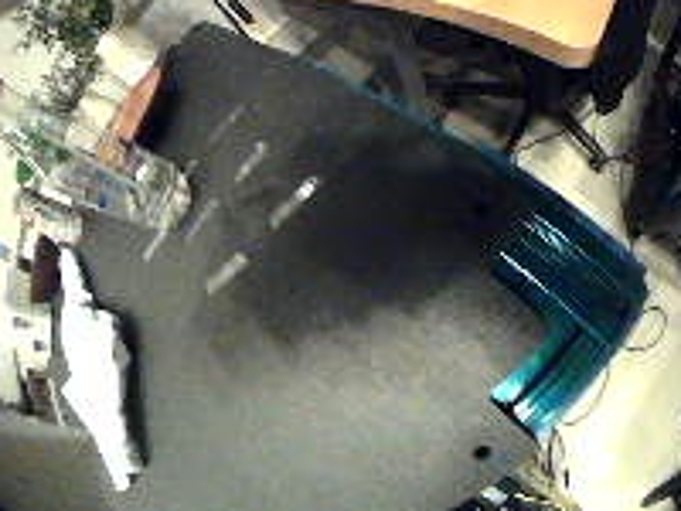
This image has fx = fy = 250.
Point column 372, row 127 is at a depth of 0.156 m.
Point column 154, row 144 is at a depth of 0.305 m.
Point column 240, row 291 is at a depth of 0.181 m.
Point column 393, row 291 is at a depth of 0.137 m.
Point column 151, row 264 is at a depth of 0.244 m.
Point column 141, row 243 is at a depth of 0.263 m.
